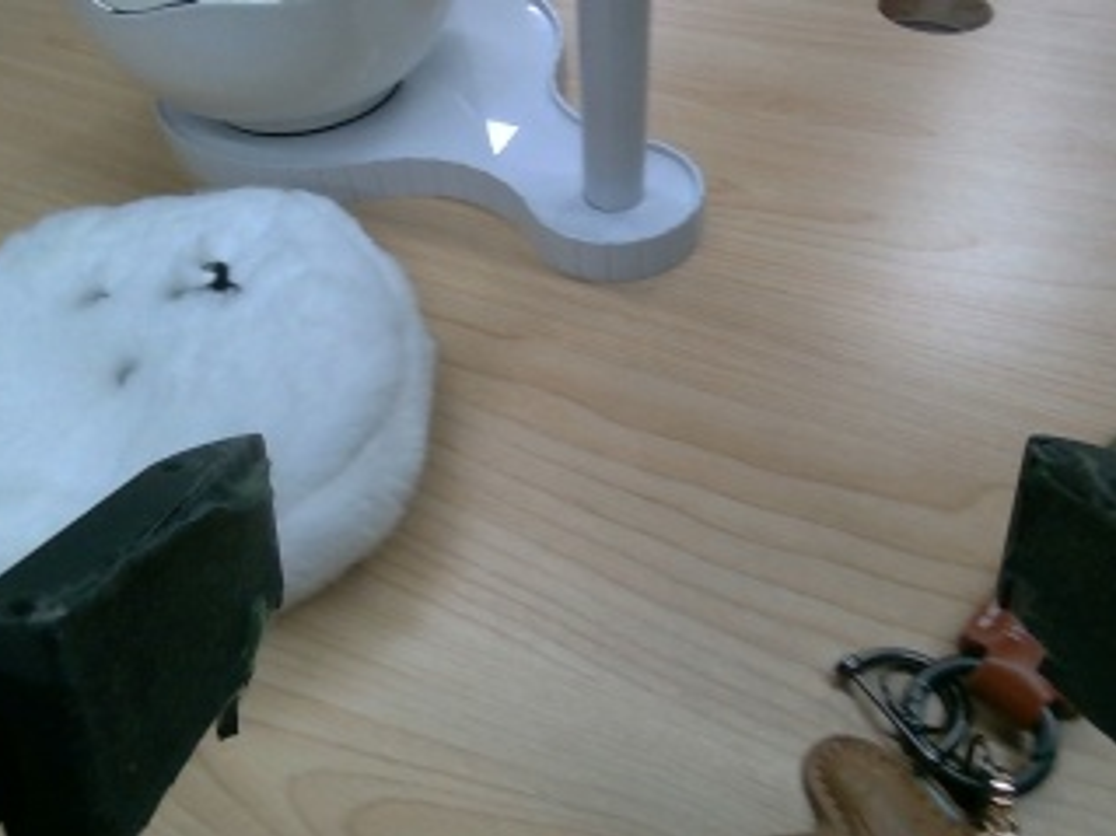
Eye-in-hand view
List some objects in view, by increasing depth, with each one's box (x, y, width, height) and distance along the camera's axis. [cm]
black metal key ring: [899, 658, 161, 143], 14.2 cm
black metal key ring: [836, 647, 137, 109], 15.3 cm
white bowl: [70, 0, 381, 133], 23.1 cm
white plastic stand: [161, 0, 542, 280], 27.7 cm

